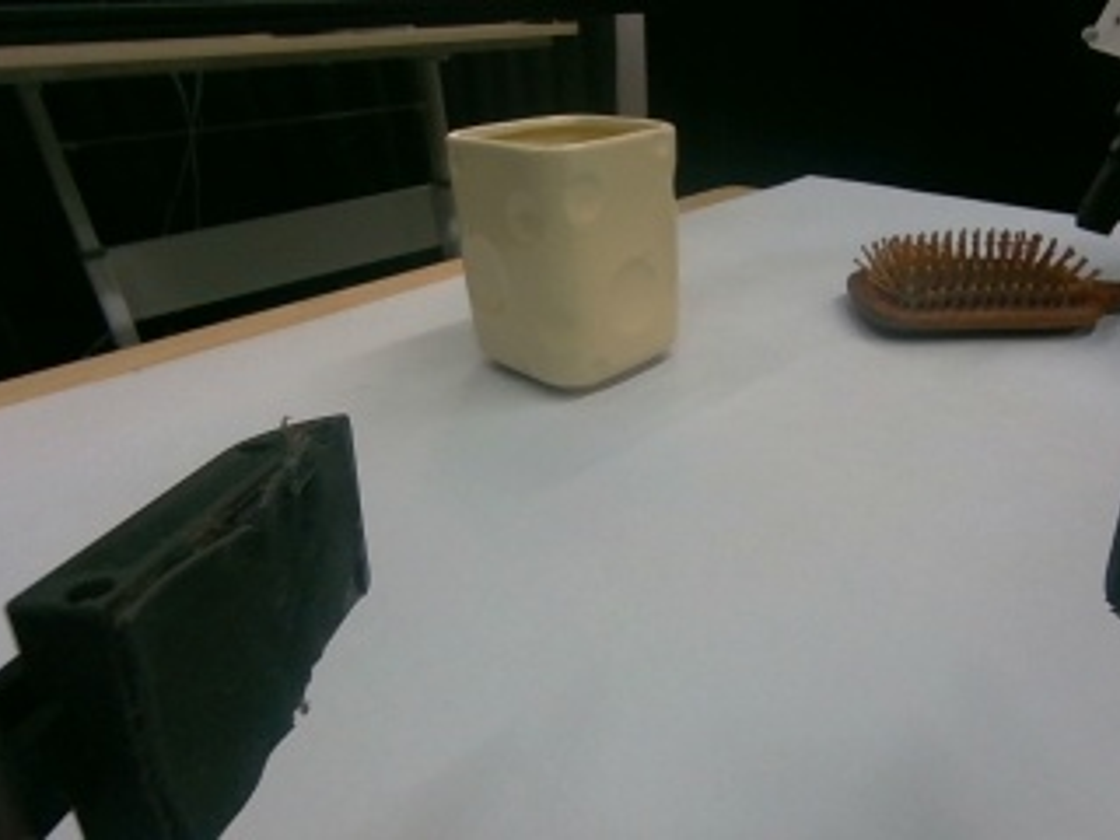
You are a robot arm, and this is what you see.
**Question:** Is the cup thinner than 5.4 cm across?
**Answer:** nope

**Question:** On the image's horizontal axis, does the cup fall left or right of the hairbrush?
**Answer:** left

